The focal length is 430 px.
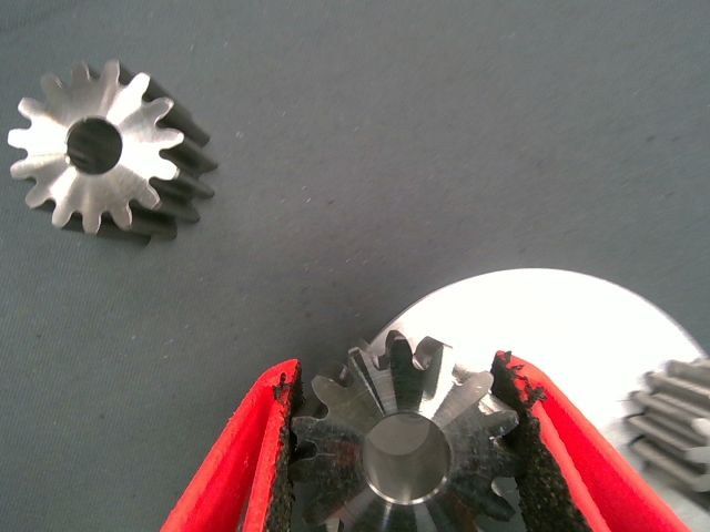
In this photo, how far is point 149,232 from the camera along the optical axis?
13.1cm

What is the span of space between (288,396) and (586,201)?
12.2 centimetres

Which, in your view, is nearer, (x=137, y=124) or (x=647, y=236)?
(x=137, y=124)

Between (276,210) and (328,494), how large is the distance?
3.84 inches

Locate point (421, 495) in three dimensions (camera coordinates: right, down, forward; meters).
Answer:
(0.010, 0.041, 0.073)

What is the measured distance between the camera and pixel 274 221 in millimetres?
148

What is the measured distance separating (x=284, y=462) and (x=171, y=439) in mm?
95

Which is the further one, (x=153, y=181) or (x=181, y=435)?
(x=181, y=435)

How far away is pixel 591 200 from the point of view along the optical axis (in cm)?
14.7

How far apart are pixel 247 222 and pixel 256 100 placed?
1.70 inches

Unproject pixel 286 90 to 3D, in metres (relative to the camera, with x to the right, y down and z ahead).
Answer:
(-0.026, -0.060, 0.149)

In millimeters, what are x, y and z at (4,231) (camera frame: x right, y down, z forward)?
(-127, -10, 150)

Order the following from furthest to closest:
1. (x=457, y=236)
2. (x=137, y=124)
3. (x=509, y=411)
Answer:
(x=457, y=236) > (x=137, y=124) > (x=509, y=411)

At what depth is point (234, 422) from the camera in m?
0.073

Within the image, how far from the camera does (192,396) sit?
14.7 cm

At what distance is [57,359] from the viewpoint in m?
0.149

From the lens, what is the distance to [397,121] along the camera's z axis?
0.486ft

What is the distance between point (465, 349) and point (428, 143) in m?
0.071

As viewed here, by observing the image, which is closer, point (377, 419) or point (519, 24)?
point (377, 419)

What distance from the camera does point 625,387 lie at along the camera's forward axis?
0.135 meters

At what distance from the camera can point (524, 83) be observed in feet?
0.487

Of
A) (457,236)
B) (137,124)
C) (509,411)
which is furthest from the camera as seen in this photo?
(457,236)

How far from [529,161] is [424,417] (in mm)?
106
